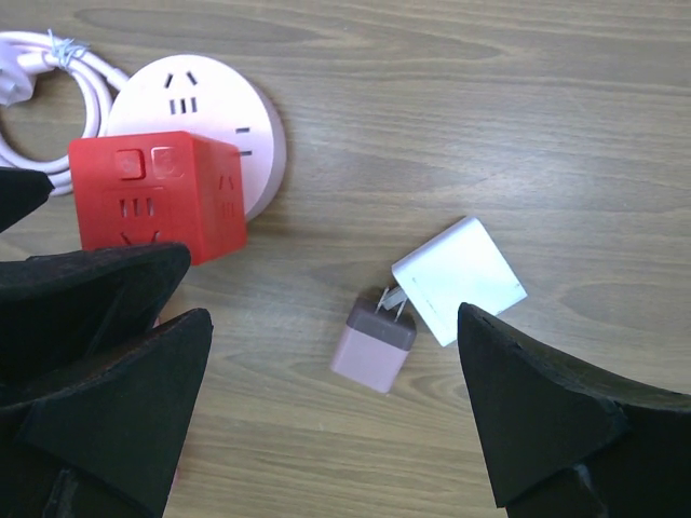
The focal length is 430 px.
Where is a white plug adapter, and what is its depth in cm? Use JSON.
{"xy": [188, 92], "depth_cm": 23.6}
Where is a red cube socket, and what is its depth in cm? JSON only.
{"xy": [152, 188], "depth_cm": 18.6}
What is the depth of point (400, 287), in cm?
25.5
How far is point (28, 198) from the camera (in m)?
0.194
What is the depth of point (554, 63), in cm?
24.3
